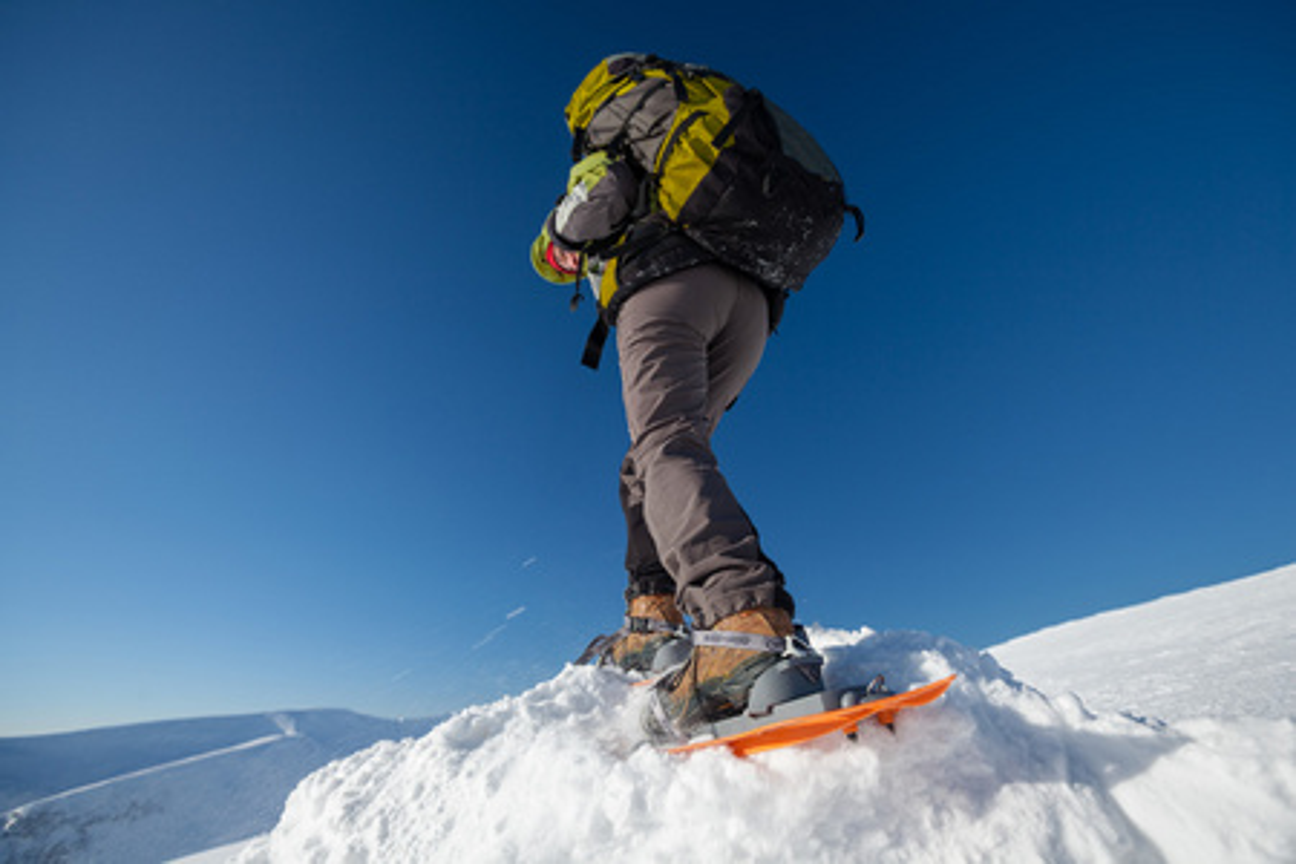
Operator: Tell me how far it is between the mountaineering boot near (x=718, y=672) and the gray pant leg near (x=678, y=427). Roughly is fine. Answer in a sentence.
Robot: A straight line from the mountaineering boot near (x=718, y=672) to the gray pant leg near (x=678, y=427) would be 17 in long.
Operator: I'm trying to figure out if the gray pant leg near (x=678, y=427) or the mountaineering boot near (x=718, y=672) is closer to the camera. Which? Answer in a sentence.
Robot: Out of the gray pant leg near (x=678, y=427) and the mountaineering boot near (x=718, y=672), closest to the camera is the mountaineering boot.
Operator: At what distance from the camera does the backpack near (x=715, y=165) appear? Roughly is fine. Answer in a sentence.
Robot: The range from the camera to the backpack near (x=715, y=165) is 49 in.
